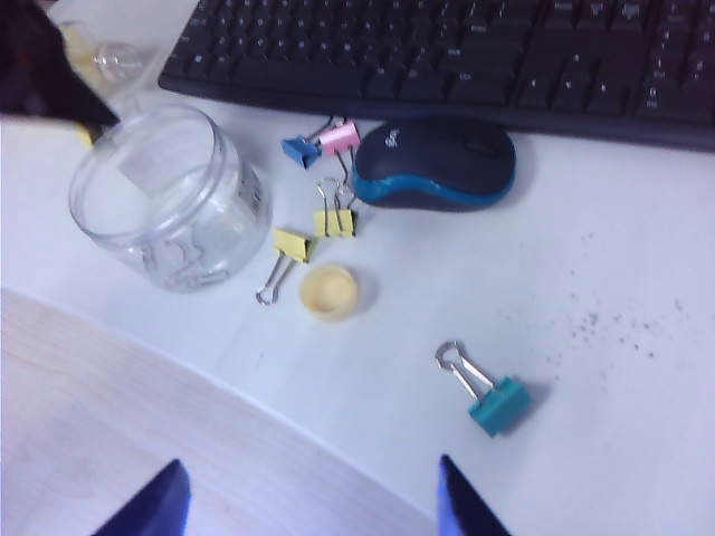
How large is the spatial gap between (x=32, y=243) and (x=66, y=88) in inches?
6.28

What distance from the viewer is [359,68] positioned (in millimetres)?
351

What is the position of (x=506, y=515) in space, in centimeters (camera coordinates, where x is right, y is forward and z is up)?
(6.1, 22.0, -10.7)

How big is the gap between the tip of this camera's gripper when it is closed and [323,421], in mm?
174

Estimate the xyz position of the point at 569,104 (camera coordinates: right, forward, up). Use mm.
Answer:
(117, 291, 92)

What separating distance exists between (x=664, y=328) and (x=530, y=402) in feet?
0.234

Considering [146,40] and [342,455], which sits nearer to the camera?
[342,455]

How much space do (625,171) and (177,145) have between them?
27.7 cm

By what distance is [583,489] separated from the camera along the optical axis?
0.711 ft

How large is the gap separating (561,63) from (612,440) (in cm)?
21.2

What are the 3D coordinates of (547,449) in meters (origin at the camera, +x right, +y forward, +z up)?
(0.082, 0.228, -0.082)

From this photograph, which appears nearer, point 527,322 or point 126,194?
point 527,322

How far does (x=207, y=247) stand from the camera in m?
0.311

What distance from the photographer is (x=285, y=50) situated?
1.253 feet

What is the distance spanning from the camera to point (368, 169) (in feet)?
0.974

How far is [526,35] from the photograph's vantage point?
317 mm

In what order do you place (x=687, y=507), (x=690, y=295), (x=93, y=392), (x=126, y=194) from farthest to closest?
(x=93, y=392) → (x=126, y=194) → (x=690, y=295) → (x=687, y=507)

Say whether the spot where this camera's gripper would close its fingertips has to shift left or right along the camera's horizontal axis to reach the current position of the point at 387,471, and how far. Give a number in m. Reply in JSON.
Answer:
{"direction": "right", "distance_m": 0.020}

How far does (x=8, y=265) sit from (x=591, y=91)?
42.8 cm

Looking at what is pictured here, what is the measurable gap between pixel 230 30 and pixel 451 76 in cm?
20.0

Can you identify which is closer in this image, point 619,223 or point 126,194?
point 619,223

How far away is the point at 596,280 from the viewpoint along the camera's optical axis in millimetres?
258

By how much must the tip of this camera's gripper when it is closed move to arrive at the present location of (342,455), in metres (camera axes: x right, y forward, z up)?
(-0.002, 0.157, -0.057)

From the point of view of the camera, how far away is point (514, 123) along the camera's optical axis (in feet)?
0.998

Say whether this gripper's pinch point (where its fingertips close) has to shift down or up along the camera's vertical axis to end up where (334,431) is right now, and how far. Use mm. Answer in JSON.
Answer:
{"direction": "down", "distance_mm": 47}

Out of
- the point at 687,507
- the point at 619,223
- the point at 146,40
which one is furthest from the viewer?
the point at 146,40

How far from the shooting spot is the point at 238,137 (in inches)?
15.28
